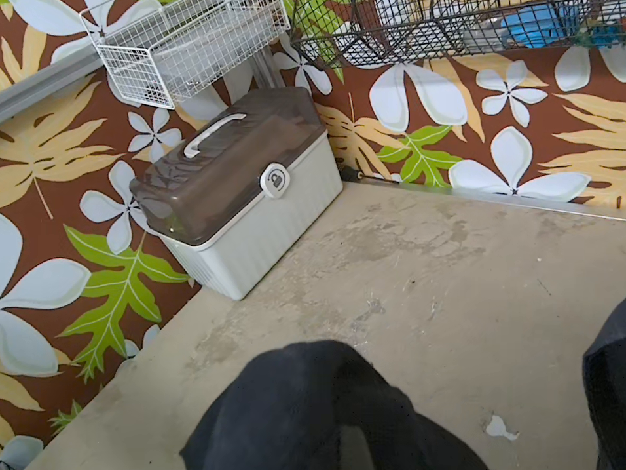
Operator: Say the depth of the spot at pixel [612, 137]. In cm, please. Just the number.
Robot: 56.4
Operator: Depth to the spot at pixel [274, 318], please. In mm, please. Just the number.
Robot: 700
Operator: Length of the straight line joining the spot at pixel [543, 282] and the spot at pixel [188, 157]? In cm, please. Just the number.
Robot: 55.2
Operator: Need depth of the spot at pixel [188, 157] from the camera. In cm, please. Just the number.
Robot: 72.2
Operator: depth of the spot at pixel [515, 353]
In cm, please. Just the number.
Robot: 50.2
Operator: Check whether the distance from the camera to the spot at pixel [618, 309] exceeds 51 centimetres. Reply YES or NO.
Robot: NO
